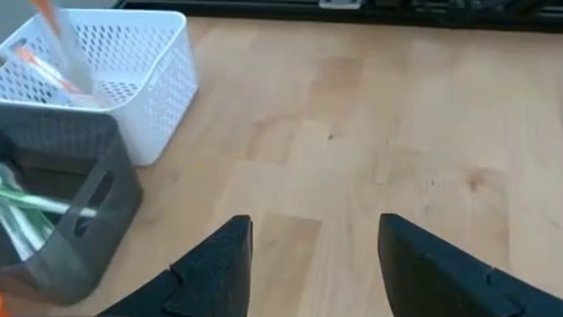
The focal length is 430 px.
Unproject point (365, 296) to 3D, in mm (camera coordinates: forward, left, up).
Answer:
(303, -60, -98)

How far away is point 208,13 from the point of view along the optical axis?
0.57 metres

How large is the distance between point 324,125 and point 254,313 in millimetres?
193

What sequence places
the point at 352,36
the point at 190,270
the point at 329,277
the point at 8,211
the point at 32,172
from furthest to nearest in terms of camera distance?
the point at 352,36 → the point at 32,172 → the point at 8,211 → the point at 329,277 → the point at 190,270

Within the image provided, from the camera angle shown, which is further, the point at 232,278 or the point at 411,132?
the point at 411,132

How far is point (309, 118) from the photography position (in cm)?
42.5

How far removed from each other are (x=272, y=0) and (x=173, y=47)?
205 mm

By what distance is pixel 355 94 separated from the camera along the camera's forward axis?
0.44 m

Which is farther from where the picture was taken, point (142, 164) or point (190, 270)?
point (142, 164)

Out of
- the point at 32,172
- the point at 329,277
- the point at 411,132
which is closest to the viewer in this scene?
the point at 329,277

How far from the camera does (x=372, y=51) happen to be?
48.1 cm

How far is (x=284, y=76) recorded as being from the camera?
0.47 meters

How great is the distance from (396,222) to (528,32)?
1.541 feet

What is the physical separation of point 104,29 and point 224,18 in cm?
16.4

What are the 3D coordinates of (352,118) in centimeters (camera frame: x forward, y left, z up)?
(41.8, -7.0, 3.9)

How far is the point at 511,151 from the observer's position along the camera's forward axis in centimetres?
36.9

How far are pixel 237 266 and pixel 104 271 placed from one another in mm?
298

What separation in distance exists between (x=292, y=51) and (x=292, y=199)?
0.21 meters

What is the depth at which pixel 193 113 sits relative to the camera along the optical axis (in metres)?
0.45

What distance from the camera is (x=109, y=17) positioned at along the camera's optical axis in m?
0.45

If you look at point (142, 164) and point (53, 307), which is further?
point (142, 164)

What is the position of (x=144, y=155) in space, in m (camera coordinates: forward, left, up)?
(0.391, 0.127, 0.003)

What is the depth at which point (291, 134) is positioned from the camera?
1.362 feet
